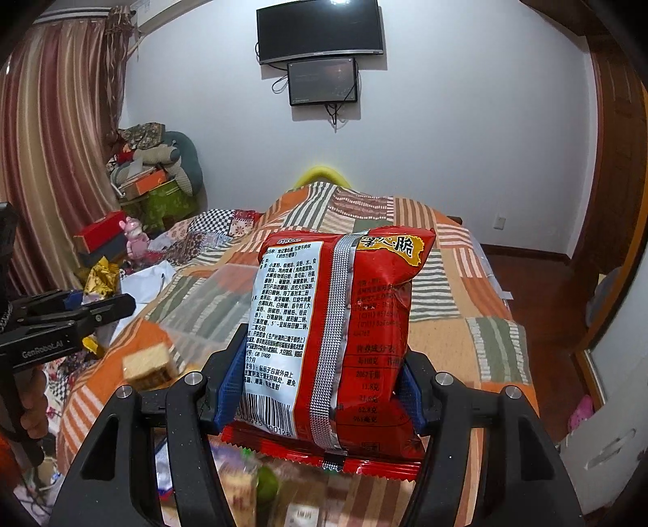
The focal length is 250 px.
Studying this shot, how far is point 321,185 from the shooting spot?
2.630ft

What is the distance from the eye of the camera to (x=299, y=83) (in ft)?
3.71

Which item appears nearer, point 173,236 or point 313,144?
point 173,236

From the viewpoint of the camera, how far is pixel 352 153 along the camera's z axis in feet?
4.56

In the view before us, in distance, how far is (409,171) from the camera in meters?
1.38

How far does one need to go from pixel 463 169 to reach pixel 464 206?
25.5 cm

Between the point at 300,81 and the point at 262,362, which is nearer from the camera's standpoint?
the point at 262,362

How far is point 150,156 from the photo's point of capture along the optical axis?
1.34 metres

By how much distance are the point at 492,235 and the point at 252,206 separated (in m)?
1.75

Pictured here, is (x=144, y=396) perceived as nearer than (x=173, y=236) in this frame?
Yes

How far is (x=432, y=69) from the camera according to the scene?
0.98 metres

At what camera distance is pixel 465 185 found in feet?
4.38

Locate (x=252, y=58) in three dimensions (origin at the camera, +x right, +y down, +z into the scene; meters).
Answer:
(-0.408, -1.320, 1.120)

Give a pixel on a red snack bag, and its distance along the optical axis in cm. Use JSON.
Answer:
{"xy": [335, 332], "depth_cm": 8.8}

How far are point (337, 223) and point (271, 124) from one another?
3.635ft

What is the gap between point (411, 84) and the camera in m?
1.07

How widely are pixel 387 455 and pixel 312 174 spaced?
1.57m

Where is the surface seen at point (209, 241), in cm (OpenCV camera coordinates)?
(-46.6, -12.1, 101.5)
